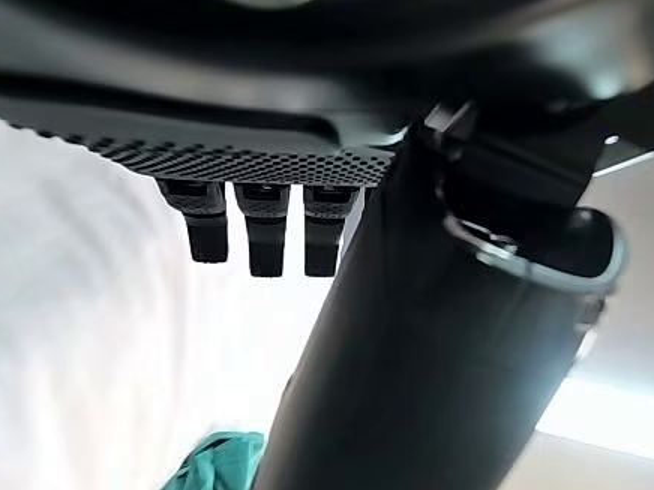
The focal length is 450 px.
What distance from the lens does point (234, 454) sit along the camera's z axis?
17.07 inches

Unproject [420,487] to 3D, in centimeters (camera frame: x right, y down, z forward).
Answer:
(1.4, 3.6, 6.5)

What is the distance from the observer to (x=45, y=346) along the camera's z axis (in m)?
0.244

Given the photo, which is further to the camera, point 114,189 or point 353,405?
point 114,189

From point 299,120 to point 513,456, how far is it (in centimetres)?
5.6

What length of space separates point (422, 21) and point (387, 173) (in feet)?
0.076

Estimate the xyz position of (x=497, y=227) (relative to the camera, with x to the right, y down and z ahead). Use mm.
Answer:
(23, -2, 63)

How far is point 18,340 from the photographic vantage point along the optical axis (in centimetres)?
23.8

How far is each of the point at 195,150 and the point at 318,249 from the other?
0.362 ft

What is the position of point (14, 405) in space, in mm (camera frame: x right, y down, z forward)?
(-158, 81, 224)

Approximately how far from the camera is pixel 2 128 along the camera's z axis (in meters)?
0.331

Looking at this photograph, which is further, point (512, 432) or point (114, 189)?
point (114, 189)

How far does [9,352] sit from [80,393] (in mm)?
44

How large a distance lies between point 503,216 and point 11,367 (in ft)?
0.849

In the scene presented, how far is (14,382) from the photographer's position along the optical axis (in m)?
0.227

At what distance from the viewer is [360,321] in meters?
0.063

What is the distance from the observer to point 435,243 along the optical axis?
0.057 meters

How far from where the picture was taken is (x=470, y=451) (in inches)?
2.46

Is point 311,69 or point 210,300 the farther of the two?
point 210,300

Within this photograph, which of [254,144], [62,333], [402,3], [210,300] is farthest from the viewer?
[210,300]

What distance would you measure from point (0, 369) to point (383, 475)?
23.9cm

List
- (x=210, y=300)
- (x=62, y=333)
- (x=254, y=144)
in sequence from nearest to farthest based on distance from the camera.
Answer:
1. (x=254, y=144)
2. (x=62, y=333)
3. (x=210, y=300)

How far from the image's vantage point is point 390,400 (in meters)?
0.062
